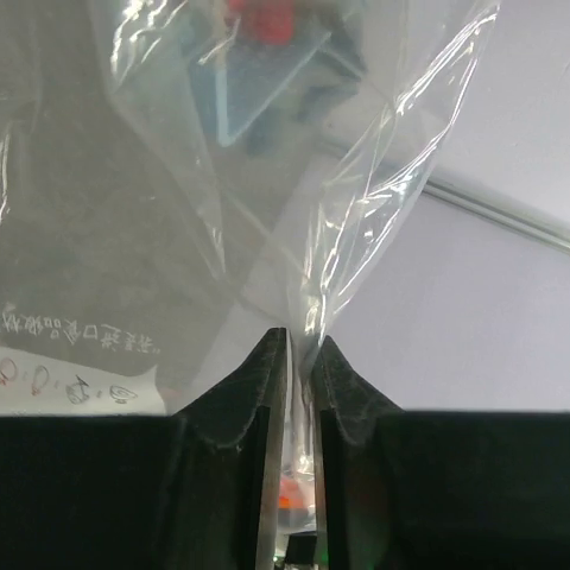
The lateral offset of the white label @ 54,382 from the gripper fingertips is 8.6 cm to the left.
